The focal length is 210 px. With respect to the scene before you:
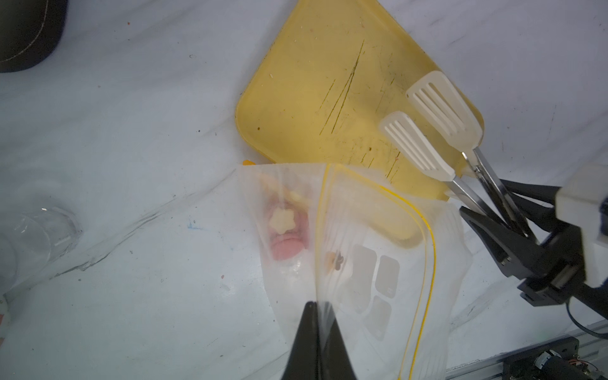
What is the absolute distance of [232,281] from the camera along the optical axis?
0.883ft

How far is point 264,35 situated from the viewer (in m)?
0.240

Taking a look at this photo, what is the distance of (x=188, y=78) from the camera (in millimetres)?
228

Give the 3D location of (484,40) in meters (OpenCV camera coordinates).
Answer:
(0.250, -0.207, 0.312)

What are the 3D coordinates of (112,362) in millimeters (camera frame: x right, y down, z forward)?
(-233, 187, 247)

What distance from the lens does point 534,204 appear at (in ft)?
0.703

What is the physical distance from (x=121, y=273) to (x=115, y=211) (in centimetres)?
6.7

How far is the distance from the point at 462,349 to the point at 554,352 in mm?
226

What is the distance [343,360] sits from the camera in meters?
0.065

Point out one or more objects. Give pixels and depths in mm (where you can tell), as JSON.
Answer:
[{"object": "clear drinking glass", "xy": [40, 236]}, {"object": "pale flower-shaped cookie", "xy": [281, 220]}, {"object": "clear resealable bag", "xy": [362, 230]}, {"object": "cookies", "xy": [286, 243]}, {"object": "yellow tray", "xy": [313, 82], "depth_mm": 258}]

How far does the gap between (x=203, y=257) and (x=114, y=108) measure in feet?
0.571

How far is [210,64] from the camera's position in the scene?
0.231 m

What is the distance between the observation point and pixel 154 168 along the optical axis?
0.759 feet

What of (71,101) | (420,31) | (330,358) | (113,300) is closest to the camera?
(330,358)

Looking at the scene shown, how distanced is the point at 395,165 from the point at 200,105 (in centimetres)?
25.5

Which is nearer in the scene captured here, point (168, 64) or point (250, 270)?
point (168, 64)

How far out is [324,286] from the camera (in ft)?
0.316

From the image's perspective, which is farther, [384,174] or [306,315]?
[384,174]
